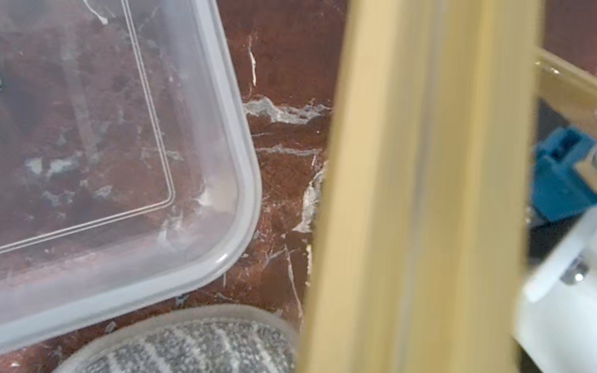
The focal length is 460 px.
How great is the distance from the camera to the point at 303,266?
0.681 feet

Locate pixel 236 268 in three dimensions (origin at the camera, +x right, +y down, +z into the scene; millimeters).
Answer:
(-26, 33, 197)

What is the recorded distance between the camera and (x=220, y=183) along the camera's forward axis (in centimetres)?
19.6

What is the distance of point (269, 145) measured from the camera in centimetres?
20.3

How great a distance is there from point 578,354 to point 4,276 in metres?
0.185

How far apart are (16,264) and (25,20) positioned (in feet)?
0.279

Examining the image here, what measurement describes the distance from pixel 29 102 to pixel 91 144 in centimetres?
2.6

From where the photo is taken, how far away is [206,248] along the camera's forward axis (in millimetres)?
193

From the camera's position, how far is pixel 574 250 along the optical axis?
0.098m

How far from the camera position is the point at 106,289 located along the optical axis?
18.0 centimetres

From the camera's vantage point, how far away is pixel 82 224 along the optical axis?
179 mm

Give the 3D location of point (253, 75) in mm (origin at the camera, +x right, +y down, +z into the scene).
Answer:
(-19, -45, 202)

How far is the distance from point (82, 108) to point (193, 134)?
0.141 ft

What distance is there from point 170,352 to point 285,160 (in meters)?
0.087

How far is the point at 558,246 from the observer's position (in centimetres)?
9.8

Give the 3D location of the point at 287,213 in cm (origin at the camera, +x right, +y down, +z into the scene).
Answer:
(-0.5, 1.1, 20.5)

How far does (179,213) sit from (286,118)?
0.060 metres

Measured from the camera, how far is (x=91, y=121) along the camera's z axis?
18.0cm
